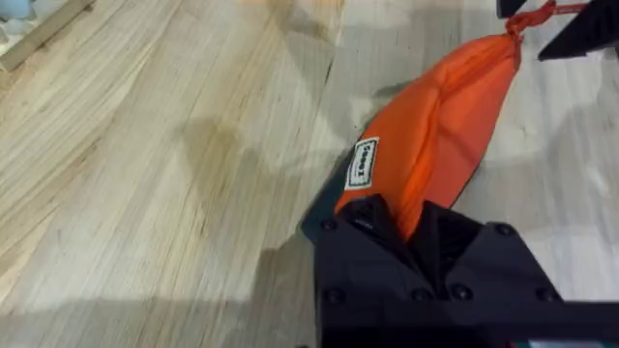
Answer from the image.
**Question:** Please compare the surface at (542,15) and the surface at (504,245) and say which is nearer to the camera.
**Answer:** The surface at (504,245)

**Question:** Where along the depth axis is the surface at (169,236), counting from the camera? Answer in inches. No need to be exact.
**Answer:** Roughly 9 inches

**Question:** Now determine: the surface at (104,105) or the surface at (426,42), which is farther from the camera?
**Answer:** The surface at (426,42)

